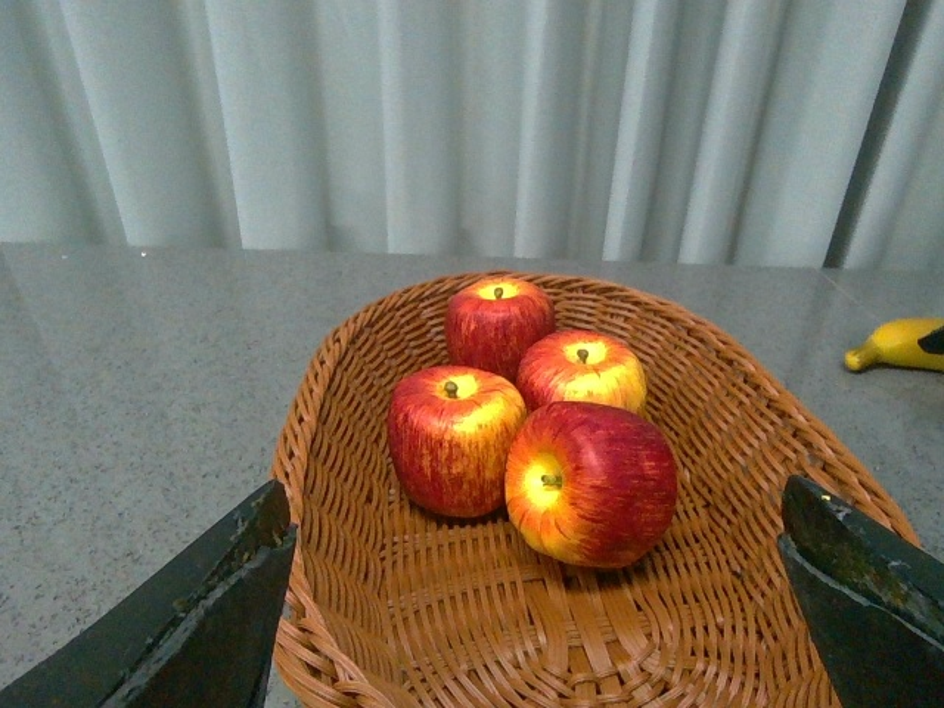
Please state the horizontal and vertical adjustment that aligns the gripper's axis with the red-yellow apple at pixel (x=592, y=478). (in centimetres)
3.6 to the right, 7.8 down
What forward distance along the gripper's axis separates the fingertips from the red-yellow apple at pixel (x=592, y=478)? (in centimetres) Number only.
9.2
